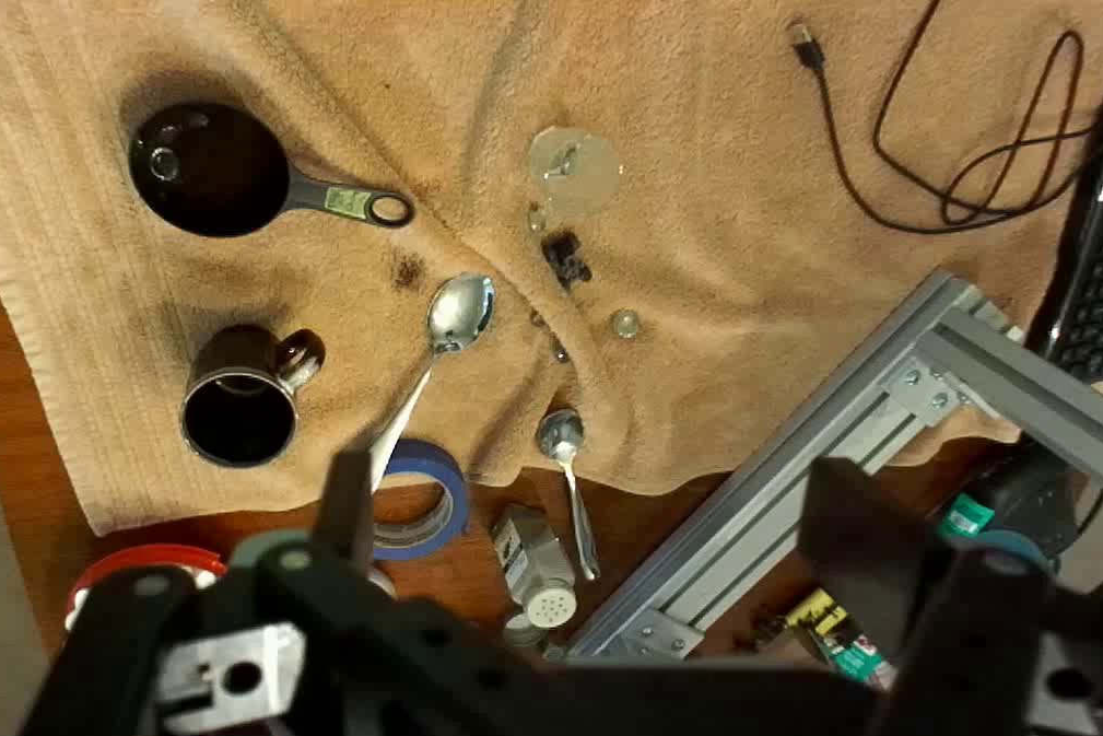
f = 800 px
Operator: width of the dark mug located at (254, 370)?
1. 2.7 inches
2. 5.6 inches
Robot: 1. 2.7 inches
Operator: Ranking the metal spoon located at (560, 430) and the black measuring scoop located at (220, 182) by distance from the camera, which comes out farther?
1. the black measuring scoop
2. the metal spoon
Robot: 2. the metal spoon
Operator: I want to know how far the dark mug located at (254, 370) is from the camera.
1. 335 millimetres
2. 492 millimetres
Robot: 2. 492 millimetres
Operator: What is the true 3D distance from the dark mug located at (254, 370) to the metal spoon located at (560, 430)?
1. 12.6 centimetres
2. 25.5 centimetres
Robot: 2. 25.5 centimetres
